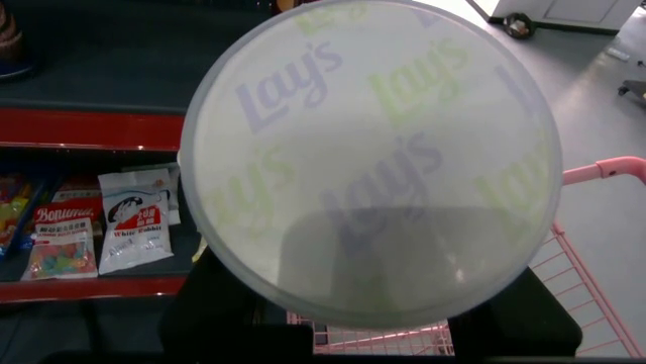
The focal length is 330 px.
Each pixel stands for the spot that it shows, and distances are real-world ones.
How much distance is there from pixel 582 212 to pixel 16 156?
7.532 ft

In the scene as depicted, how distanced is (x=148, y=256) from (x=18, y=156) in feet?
1.331

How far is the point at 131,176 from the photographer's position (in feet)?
2.392

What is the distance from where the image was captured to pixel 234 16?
55.3 centimetres

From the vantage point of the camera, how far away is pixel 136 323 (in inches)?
37.96

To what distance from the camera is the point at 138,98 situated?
1.199 ft

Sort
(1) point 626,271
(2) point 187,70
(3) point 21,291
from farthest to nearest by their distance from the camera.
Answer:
(1) point 626,271 > (3) point 21,291 > (2) point 187,70

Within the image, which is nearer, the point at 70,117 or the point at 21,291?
the point at 70,117

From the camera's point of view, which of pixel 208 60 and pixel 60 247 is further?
pixel 60 247

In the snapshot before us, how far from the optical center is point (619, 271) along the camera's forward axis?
1548 mm

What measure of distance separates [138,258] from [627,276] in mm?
2018

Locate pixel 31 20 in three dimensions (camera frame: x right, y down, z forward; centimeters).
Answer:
(-39.2, -22.4, 45.3)

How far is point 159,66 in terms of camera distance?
1.370ft

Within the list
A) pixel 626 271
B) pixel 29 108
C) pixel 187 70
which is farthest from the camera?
pixel 626 271

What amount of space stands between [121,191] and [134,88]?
414 mm

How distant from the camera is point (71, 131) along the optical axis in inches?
13.69

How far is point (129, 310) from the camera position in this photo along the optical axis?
0.978m

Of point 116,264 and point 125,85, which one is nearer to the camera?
point 125,85

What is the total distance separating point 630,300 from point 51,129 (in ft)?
6.782

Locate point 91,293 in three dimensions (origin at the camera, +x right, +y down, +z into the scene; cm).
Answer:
(-45.1, 21.6, 65.6)

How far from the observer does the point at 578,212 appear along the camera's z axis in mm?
1724

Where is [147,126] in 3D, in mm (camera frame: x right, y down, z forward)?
(-185, -62, 357)

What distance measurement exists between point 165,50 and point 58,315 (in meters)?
0.932
